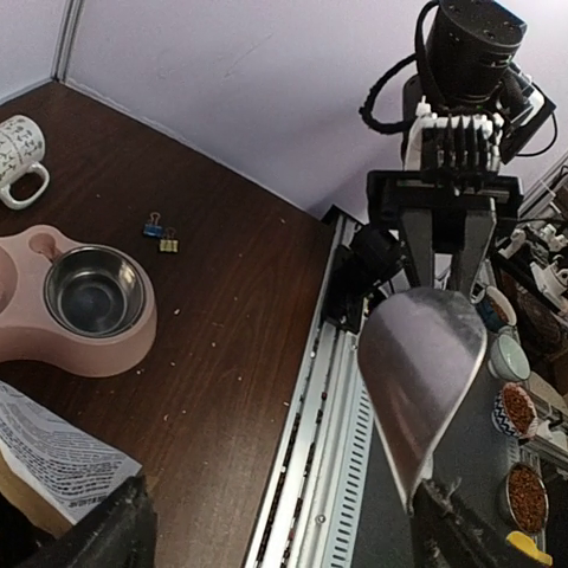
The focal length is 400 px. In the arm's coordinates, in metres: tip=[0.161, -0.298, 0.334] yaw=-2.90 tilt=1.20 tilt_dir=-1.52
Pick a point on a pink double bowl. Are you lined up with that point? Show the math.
Pink double bowl: at (37, 295)
Spot straight below the gripper: (137, 555)
Gap right in the picture ~ -0.164 m
Gap up in the picture ~ 0.225 m
Picture right, in the arm's axes = (cos(yaw), sin(yaw)) = (cos(-2.90), sin(-2.90)) = (-0.971, -0.239)
Picture up, in the arm's axes = (-sin(yaw), cos(yaw)) = (0.239, -0.971)
Move = gap right * picture right + gap up * picture up = -0.164 * (-0.971, -0.239) + 0.225 * (0.239, -0.971) = (0.213, -0.179) m
Goal = tip + move = (0.161, -0.298) + (0.213, -0.179) = (0.374, -0.477) m
Length of the move = sqrt(0.213**2 + (-0.179)**2) = 0.278 m
Lined up (within 0.02 m)? 0.278 >= 0.02, so no
